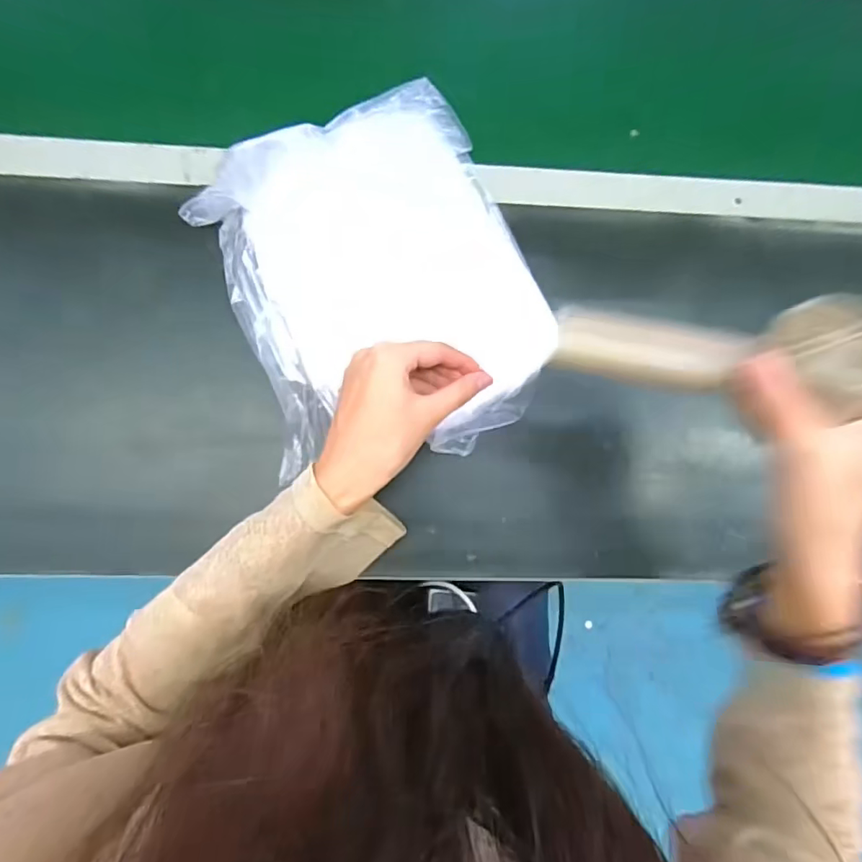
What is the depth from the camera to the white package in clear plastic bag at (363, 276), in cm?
41.0
